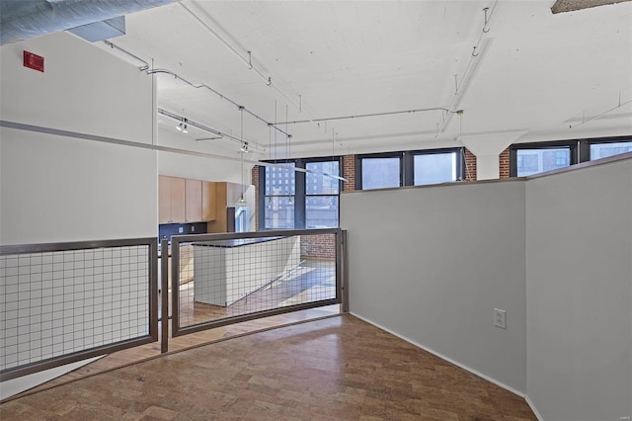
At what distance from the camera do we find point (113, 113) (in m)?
2.71

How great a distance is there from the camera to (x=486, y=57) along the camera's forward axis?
10.7 ft

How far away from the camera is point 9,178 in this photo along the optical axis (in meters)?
2.05

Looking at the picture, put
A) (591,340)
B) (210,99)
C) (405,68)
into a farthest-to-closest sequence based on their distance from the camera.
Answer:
(210,99)
(405,68)
(591,340)

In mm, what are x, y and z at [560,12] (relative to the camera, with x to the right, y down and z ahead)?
(1917, -1553, 2371)

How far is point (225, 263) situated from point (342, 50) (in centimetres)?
287

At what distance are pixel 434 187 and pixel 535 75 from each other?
2552 mm

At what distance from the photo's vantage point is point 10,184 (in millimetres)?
2061

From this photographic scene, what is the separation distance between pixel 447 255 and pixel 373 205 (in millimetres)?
964

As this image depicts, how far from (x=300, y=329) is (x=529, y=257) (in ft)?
6.76

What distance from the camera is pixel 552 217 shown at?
1624 mm

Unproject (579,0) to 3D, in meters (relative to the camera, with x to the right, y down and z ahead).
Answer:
(1.85, -1.47, 2.12)

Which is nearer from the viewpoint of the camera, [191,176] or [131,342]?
[131,342]

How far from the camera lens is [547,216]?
1669 mm

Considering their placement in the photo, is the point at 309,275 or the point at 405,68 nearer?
the point at 405,68

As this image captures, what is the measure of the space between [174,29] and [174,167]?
13.4ft

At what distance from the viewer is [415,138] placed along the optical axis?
719cm

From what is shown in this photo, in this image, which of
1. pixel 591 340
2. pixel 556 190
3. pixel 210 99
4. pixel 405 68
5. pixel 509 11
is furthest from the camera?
pixel 210 99

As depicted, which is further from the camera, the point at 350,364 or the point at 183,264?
the point at 183,264

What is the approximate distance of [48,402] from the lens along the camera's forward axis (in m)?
1.88

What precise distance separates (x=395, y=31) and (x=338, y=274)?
98.5 inches

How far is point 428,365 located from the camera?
7.55 feet

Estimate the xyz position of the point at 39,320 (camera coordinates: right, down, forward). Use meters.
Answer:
(-2.02, 0.80, 2.21)
